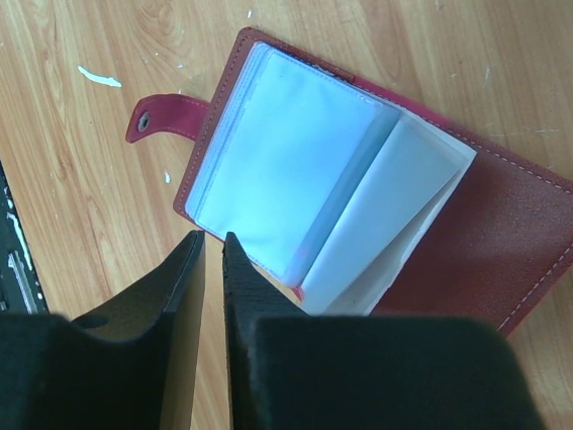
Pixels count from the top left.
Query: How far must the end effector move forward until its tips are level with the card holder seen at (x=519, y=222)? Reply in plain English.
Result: In the pointing direction, the distance still to close between the jaws and the card holder seen at (x=519, y=222) is 1.8 cm.
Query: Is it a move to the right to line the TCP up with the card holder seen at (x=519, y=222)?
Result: Yes.
